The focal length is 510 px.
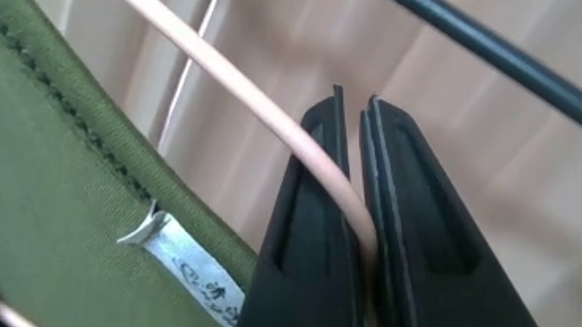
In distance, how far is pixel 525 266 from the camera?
2.296ft

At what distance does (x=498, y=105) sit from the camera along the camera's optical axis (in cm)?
58.4

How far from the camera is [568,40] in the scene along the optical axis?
51.5 centimetres

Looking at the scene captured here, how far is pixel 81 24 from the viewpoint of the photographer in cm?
75.5

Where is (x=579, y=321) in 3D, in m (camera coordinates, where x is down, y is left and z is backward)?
(0.230, -0.420, -0.734)

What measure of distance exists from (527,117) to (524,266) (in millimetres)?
235

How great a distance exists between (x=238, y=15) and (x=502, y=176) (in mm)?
387

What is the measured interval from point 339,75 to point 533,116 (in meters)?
0.234

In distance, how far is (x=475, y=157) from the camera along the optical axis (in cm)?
63.3

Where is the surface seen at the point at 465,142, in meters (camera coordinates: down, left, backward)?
(-0.025, -0.217, -0.626)

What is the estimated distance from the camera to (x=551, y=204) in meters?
0.632

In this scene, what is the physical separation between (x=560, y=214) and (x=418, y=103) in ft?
0.761

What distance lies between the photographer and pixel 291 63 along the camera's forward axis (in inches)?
25.46

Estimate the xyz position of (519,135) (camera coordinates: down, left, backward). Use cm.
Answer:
(-3.4, -27.2, -59.5)

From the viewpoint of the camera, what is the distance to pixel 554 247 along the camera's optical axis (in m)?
0.668

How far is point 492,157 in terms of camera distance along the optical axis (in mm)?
625
